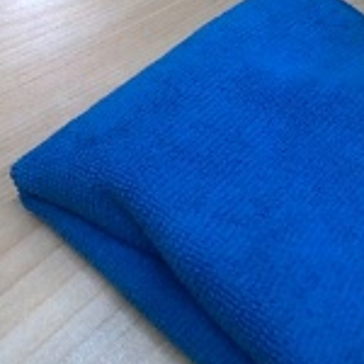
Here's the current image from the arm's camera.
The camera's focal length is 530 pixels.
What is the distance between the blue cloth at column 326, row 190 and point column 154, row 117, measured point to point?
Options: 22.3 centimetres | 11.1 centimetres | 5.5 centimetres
5.5 centimetres
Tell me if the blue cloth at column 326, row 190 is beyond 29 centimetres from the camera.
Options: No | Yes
No
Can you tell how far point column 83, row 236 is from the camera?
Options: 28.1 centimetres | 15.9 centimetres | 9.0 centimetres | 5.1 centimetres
15.9 centimetres
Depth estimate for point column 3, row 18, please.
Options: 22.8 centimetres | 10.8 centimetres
22.8 centimetres
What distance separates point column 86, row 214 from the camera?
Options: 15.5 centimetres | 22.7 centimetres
15.5 centimetres
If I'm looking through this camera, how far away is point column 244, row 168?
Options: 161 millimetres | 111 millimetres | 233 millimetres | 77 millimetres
161 millimetres
